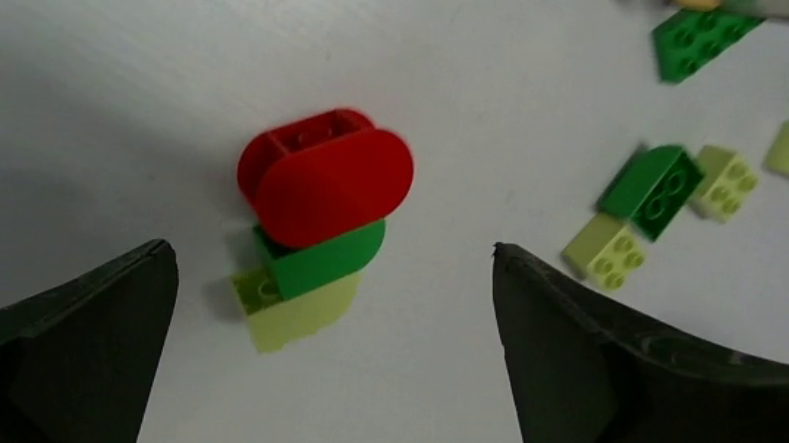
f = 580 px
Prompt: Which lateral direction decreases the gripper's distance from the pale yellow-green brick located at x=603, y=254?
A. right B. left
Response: A. right

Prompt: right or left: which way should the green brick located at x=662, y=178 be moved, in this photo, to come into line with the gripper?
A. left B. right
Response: A. left

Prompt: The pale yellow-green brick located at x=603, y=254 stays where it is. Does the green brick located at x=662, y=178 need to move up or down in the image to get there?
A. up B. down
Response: B. down

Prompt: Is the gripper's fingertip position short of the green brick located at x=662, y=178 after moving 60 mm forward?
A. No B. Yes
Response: B. Yes

